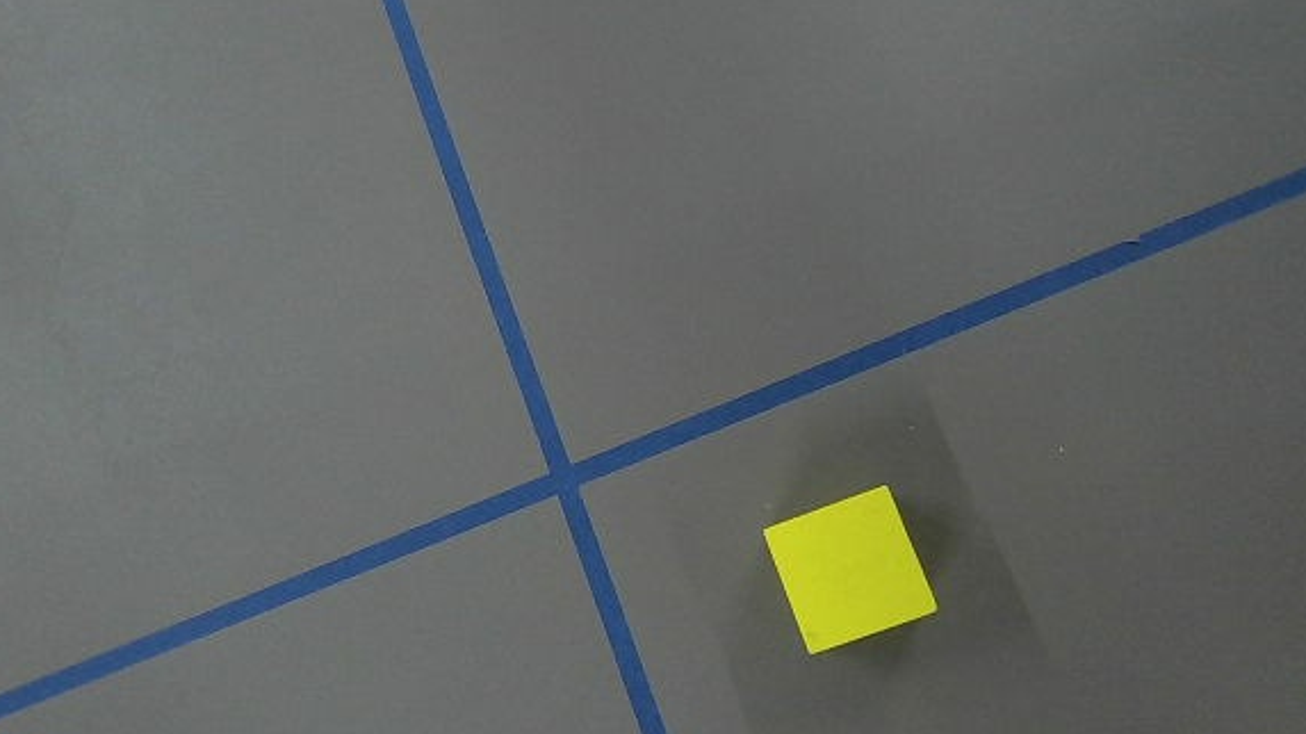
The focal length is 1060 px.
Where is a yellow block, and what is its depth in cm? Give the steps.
Position in the image: (853, 582)
Endpoints: (828, 507), (872, 632)
Span in pixels = √((872 - 828)² + (632 - 507)²) = 133 px
Actual span ≈ 4.8 cm
Distance from the camera = focal length · actual span / span in pixels = 1060 · 4.8 / 133 = 38.3 cm
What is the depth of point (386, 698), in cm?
46.6
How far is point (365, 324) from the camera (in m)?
0.504
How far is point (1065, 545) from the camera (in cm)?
43.4
